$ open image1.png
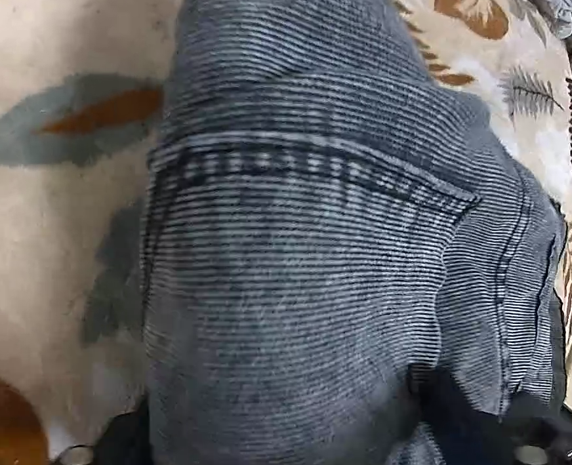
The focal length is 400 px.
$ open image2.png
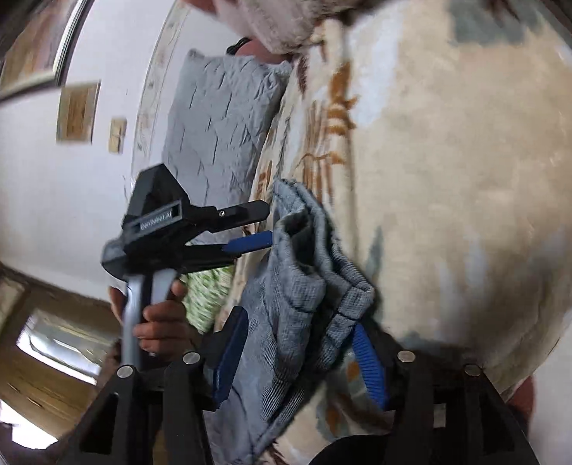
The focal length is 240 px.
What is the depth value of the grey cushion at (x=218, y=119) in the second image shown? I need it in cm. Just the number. 59.6
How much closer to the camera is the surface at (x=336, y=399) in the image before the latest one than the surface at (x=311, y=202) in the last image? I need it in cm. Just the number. 9.6
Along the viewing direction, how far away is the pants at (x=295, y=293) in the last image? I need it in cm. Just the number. 11.0
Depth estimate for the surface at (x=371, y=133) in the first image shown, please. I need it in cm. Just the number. 8.4
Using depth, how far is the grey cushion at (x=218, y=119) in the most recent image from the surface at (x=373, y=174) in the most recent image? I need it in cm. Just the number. 60.3
